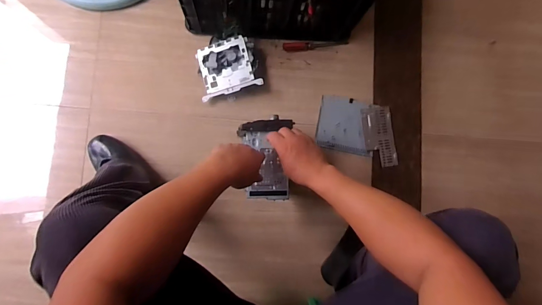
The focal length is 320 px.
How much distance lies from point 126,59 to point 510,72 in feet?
3.95

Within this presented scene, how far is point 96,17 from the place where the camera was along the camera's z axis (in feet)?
2.97

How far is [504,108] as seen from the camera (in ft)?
3.53

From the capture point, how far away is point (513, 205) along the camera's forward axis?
108.6 cm

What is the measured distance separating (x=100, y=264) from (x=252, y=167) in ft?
0.85

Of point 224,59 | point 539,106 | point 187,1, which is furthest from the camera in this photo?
point 539,106

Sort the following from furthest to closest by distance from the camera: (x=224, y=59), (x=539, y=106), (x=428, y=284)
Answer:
(x=539, y=106), (x=224, y=59), (x=428, y=284)

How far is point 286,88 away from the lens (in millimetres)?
935

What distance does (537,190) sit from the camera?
1.07m

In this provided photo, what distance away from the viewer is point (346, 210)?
505 millimetres

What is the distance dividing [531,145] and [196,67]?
109.9 centimetres

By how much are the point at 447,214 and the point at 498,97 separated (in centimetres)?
79.3

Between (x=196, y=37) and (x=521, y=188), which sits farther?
(x=521, y=188)

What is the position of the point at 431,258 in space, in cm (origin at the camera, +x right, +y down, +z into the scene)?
(20.0, 13.3, 40.2)

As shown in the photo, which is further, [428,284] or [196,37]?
[196,37]

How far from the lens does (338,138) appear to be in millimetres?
940

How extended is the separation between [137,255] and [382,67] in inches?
34.34

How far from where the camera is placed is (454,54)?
1.04 meters

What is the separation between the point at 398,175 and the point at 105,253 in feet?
2.68

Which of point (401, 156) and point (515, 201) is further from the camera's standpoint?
point (515, 201)

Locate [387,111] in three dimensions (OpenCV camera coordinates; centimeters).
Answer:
(34.7, -12.4, 96.2)

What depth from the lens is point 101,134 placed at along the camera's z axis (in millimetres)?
859

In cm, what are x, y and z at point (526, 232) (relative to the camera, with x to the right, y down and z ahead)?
(85.8, 26.9, 108.1)
